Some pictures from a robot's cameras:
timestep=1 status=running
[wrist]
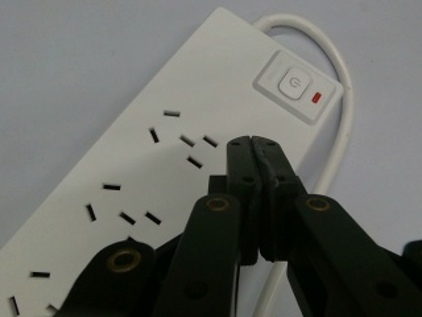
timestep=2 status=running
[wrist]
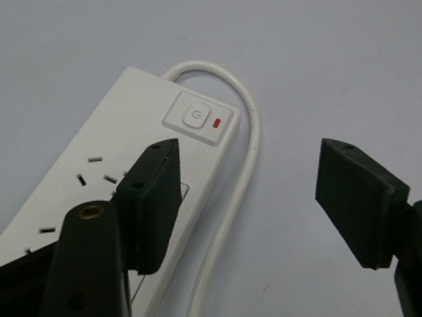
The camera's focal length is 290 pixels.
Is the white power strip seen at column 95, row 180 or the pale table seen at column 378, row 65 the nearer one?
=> the white power strip
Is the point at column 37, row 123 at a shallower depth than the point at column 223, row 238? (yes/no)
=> no
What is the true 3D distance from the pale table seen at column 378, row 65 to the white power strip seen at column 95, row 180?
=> 0.239m
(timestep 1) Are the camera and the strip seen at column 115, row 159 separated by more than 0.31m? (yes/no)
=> no
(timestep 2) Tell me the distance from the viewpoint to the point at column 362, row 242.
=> 0.080m
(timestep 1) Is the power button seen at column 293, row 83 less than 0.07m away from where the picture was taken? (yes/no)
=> no
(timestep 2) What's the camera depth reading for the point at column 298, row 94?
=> 0.221m
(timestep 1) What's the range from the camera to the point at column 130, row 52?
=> 0.177m
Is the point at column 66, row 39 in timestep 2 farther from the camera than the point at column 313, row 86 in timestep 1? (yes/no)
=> yes
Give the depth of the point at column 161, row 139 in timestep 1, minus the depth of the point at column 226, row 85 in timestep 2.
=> -0.085m
